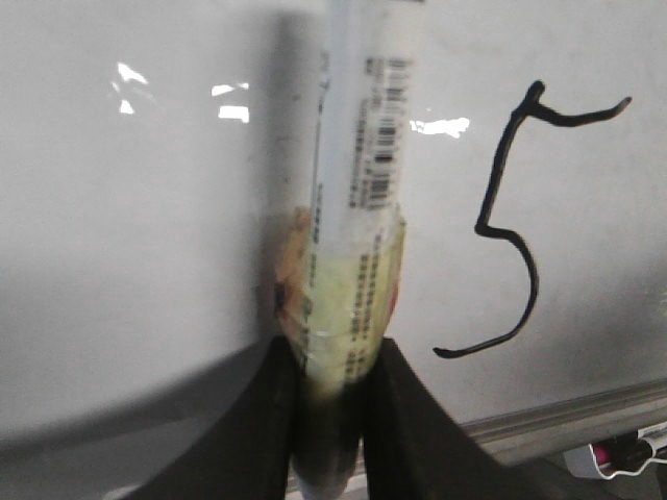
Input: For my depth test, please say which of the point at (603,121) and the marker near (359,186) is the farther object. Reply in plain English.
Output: The point at (603,121) is farther.
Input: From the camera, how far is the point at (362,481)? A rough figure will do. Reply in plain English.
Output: That's 12 centimeters.
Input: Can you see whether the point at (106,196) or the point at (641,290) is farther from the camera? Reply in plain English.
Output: It's the point at (641,290).
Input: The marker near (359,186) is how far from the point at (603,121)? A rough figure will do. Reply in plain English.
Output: My estimate is 9 centimeters.
